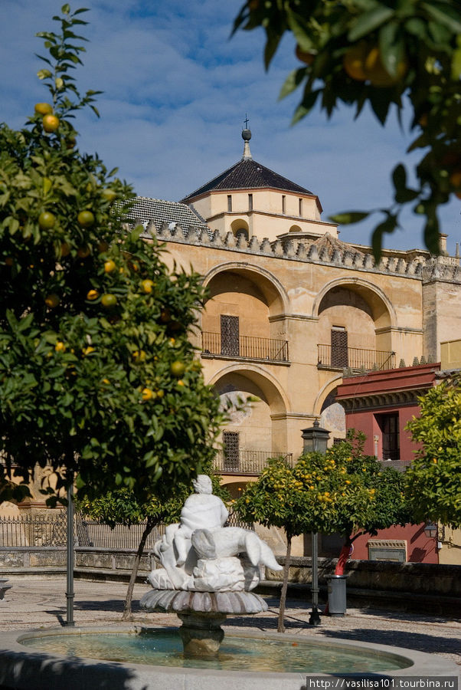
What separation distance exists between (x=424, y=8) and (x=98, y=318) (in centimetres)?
303

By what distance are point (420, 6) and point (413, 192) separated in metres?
0.52

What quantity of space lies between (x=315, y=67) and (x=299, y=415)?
38237 millimetres

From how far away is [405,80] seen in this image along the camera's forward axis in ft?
7.75

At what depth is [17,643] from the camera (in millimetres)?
9016

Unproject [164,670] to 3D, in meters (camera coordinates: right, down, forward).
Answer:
(-0.49, 2.39, 7.36)

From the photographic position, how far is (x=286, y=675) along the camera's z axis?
7285 mm

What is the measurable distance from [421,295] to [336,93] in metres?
42.8

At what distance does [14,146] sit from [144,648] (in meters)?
6.78

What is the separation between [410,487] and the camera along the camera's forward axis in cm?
1612

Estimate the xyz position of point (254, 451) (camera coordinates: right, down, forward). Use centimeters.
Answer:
(97, 425, 4012)

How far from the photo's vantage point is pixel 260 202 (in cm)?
5297

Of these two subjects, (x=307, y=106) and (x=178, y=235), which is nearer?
(x=307, y=106)

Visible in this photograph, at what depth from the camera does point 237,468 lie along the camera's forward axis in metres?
39.9

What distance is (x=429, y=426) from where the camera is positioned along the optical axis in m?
16.1

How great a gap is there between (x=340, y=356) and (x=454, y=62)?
135 feet

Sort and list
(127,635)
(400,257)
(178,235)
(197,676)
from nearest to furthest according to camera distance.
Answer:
(197,676) < (127,635) < (178,235) < (400,257)

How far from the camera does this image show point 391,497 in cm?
2086

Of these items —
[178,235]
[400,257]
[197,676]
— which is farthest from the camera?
[400,257]

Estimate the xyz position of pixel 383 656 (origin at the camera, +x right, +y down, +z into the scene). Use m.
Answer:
(1.42, 2.89, 9.31)

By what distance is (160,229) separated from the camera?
38625mm
